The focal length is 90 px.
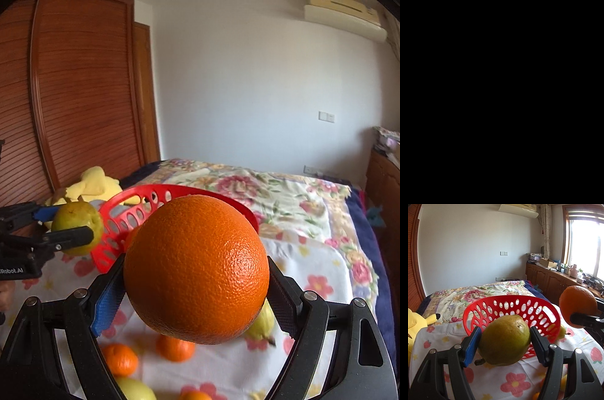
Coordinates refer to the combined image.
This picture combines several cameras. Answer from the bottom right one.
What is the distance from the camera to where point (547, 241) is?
156.0 centimetres

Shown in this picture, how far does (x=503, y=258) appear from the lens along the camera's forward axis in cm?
188.6

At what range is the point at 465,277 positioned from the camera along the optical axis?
180.8 cm

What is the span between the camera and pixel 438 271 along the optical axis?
1488 mm

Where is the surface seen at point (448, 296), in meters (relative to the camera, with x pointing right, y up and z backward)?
(-0.689, 0.066, -0.961)

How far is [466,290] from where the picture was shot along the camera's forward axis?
1.129 meters

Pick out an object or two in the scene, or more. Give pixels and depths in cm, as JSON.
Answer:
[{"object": "wooden cabinet", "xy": [552, 279], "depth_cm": 146.2}, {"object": "white flowered cloth", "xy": [507, 377], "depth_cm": 16.6}, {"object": "red perforated basket", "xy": [511, 308], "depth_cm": 33.0}, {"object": "floral bedspread", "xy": [480, 294], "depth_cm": 106.3}, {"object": "orange", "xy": [578, 305], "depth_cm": 11.5}, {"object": "green pear", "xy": [504, 340], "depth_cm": 8.5}]

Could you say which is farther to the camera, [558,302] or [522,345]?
[558,302]

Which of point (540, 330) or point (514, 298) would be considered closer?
point (540, 330)

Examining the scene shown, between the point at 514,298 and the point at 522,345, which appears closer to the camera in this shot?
the point at 522,345

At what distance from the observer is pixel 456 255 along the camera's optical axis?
150.2 centimetres

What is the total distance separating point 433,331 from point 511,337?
32.8 centimetres

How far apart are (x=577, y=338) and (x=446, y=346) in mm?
461

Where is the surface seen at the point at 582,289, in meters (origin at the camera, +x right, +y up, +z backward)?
(0.133, 0.022, -0.119)

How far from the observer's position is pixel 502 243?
168.4cm

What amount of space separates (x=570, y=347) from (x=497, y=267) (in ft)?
6.534

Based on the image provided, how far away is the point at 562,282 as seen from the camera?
4.156 ft

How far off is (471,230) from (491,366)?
2047 mm
